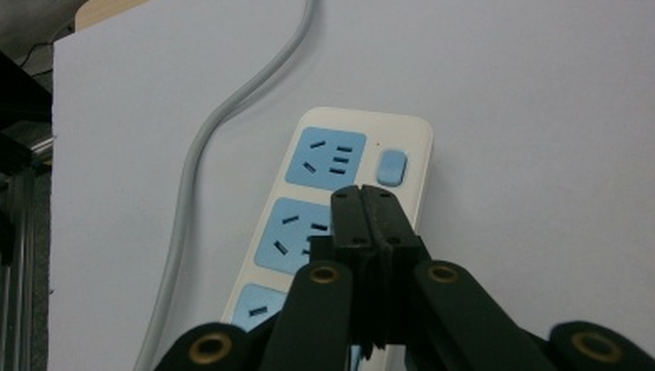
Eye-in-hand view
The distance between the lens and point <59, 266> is 0.217 metres.
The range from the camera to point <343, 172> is 0.175 metres.
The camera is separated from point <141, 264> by 0.206 metres.
